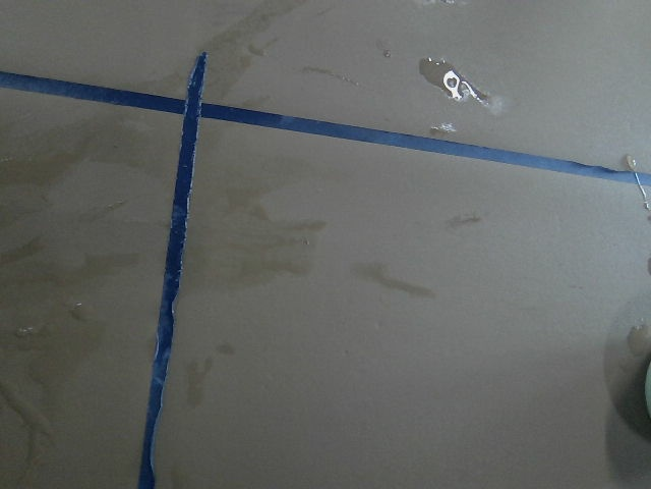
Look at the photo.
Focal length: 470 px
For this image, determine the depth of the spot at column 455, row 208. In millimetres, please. Roughly 348 millimetres
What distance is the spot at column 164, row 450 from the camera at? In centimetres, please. Roughly 29.0 centimetres
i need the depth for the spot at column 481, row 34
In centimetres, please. Roughly 37.0 centimetres
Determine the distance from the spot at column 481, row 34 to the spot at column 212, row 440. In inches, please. Roughly 14.0 inches
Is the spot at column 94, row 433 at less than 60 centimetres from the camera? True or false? True
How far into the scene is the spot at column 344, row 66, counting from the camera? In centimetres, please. Roughly 34.4 centimetres
